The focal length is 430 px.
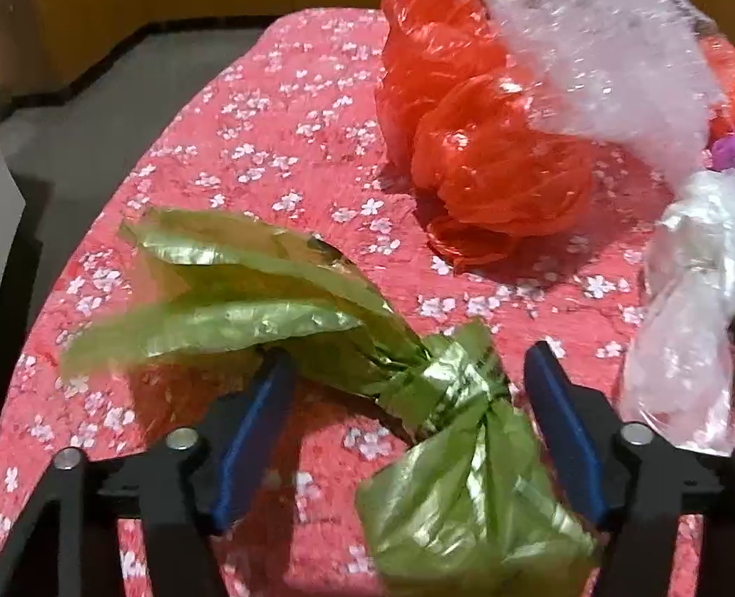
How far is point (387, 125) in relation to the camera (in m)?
0.173

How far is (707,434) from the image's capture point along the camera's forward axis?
0.301ft

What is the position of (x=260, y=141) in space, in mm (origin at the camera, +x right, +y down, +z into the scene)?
(-58, -81, 209)

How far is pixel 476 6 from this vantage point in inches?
5.26

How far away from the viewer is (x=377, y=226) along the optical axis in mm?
174

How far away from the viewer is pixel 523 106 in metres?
0.122

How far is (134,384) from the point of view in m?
0.134

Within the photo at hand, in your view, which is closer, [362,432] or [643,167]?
[362,432]

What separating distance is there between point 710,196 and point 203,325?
0.175m

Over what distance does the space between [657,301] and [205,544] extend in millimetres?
159

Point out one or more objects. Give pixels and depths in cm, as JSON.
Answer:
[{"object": "knotted green plastic bag", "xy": [453, 457], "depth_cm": 9.5}, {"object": "red flowered tablecloth", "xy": [273, 118], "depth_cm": 22.1}]

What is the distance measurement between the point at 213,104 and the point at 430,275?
180 mm

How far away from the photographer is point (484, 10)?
0.130m

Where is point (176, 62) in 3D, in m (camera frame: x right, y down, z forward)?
(-0.754, -0.857, 1.317)

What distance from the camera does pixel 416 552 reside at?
0.268 ft

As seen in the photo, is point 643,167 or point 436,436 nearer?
point 436,436

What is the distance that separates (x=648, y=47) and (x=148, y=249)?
0.167 m

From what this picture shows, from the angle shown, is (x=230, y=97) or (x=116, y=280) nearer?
(x=116, y=280)
